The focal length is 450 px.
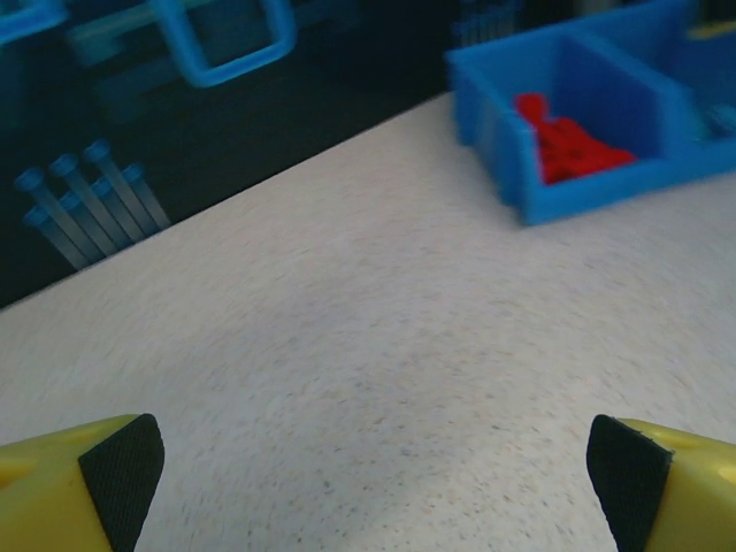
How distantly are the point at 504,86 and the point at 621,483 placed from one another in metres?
0.584

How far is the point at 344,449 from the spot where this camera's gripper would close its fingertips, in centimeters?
28.2

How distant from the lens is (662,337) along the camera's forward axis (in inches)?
14.71

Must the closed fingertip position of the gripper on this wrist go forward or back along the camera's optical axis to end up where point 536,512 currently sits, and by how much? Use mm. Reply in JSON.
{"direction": "forward", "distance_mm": 211}

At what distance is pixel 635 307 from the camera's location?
397mm

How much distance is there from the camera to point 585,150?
0.506 m

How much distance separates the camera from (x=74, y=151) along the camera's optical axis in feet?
1.595

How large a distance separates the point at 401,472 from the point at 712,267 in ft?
1.123

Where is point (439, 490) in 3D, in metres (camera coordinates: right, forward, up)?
(0.052, 0.324, -0.156)

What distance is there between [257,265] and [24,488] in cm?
45.9

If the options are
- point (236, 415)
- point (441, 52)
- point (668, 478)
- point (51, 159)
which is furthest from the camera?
point (441, 52)

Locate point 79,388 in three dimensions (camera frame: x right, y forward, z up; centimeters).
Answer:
(-28.5, 43.8, -11.1)

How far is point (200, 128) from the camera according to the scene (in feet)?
1.784

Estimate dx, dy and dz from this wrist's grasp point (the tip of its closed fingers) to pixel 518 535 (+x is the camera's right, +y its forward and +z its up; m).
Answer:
(0.099, 0.204, -0.140)

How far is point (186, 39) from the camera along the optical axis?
0.484 meters

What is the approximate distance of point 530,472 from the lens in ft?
1.055

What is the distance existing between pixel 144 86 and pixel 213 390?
0.338 m

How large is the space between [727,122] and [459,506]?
1.675 ft

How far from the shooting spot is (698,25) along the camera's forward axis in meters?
0.387

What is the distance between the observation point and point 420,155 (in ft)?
1.985

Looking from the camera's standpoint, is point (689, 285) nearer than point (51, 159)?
Yes

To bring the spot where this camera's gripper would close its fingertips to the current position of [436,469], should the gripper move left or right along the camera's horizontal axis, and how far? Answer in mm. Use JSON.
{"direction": "right", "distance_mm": 50}

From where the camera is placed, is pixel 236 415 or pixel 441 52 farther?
pixel 441 52

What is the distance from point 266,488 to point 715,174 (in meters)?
0.536

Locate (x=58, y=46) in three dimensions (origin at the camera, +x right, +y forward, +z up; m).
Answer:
(-0.301, 0.430, 0.222)

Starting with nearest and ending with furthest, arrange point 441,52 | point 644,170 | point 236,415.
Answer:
1. point 236,415
2. point 644,170
3. point 441,52

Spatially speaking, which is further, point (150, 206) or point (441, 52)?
point (441, 52)
